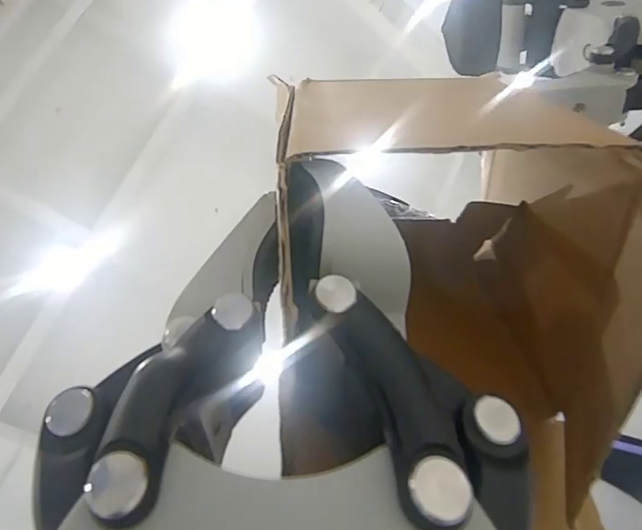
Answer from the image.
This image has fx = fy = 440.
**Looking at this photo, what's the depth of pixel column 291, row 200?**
About 4.4 in.

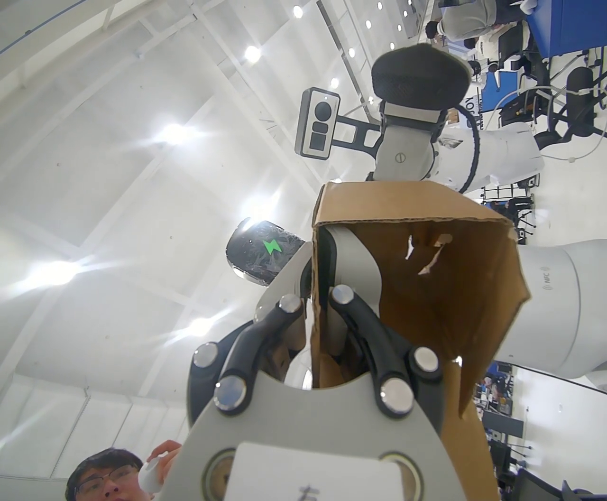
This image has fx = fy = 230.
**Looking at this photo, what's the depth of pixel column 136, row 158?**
About 106.0 in.

